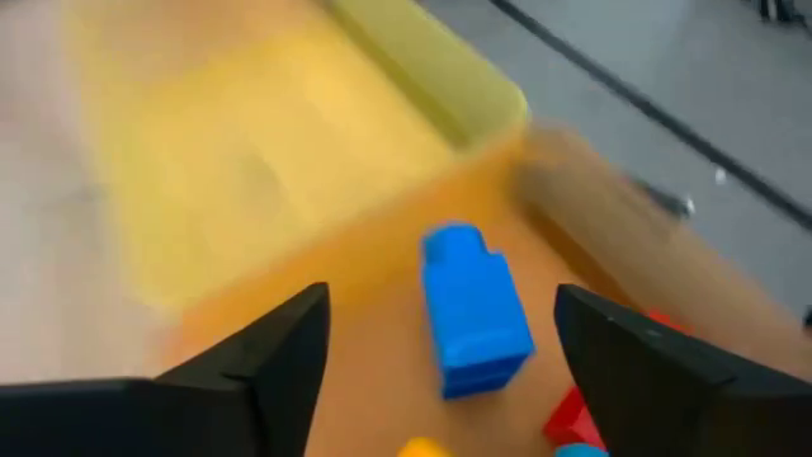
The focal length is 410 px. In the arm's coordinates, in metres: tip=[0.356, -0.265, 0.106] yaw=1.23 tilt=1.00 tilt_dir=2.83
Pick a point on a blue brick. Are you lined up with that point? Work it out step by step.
Blue brick: pixel (473, 309)
Spot straight below the gripper: (445, 343)
Error right in the picture ~ 0.011 m
Error up in the picture ~ 0.011 m
Picture right, in the arm's axes = (cos(yaw), sin(yaw)) = (cos(1.23), sin(1.23)) = (0.334, 0.942)
Picture up, in the arm's axes = (-sin(yaw), cos(yaw)) = (-0.942, 0.334)
Move = error right * picture right + error up * picture up = 0.011 * (0.334, 0.942) + 0.011 * (-0.942, 0.334) = (-0.007, 0.014) m
Goal = tip + move = (0.356, -0.265) + (-0.007, 0.014) = (0.349, -0.251) m
Distance to move = sqrt((-0.007)**2 + 0.014**2) = 0.016 m
Lined up (within 0.02 m)? 0.016 < 0.02, so yes
